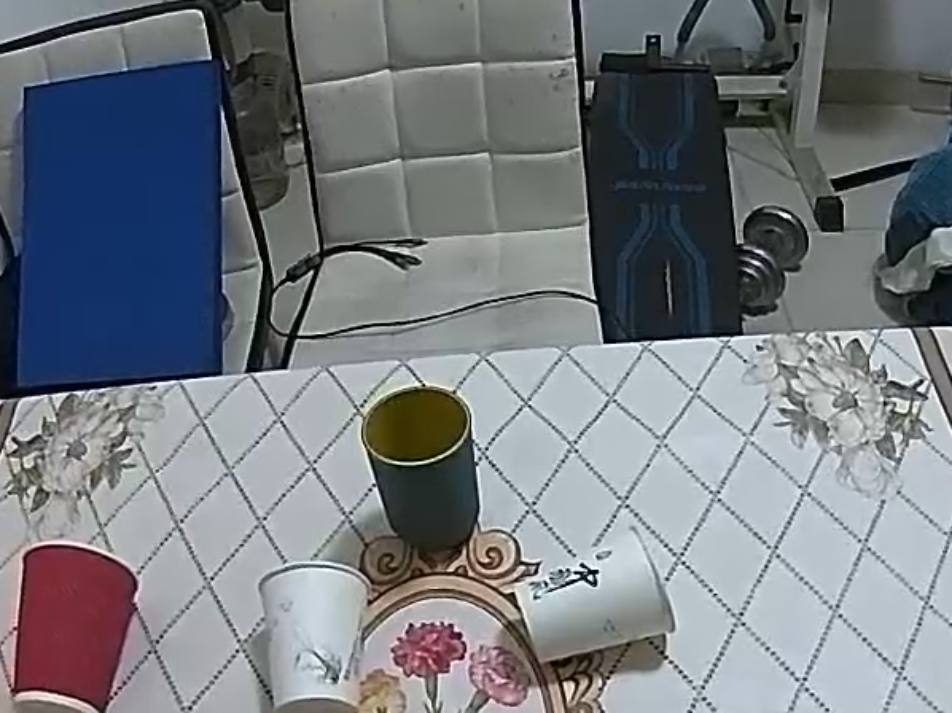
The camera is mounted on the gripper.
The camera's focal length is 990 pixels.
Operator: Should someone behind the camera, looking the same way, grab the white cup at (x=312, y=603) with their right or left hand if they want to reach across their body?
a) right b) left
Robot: a
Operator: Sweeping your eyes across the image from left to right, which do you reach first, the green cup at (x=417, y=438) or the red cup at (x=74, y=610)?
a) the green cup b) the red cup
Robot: b
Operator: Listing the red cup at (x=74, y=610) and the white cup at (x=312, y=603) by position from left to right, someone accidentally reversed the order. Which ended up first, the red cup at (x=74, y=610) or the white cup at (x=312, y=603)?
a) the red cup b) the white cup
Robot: b
